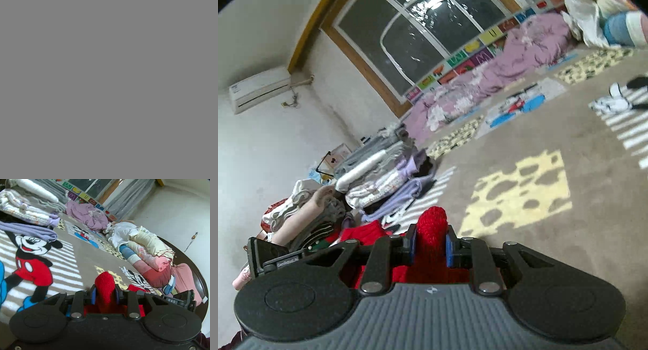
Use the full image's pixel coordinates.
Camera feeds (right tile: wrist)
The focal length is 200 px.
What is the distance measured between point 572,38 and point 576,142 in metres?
1.066

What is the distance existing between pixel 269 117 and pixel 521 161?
2.370 meters

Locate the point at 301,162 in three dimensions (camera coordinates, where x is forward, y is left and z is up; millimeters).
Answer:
(1713, 1308, 193)

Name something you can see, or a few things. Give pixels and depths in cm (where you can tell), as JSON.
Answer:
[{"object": "window", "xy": [422, 43]}, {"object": "cartoon-print blanket", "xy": [527, 231], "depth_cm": 16.2}]

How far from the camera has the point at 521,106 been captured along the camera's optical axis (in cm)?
49.7

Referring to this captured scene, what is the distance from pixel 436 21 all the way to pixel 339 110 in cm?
153.3

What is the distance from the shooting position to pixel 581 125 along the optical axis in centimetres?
21.8

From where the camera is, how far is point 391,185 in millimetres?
499

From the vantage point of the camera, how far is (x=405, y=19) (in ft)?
4.268

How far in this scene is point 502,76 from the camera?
40.37 inches

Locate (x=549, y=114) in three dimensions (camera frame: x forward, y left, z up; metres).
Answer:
(0.326, -0.233, 0.131)

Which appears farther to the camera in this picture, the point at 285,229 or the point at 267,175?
the point at 267,175

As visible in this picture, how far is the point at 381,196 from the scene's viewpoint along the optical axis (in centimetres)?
52.4

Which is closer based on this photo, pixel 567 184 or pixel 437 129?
pixel 567 184

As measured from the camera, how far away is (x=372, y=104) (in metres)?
1.932

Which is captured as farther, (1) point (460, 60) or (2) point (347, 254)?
(1) point (460, 60)

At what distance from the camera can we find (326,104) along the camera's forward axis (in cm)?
215.2

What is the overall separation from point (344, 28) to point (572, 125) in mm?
2333
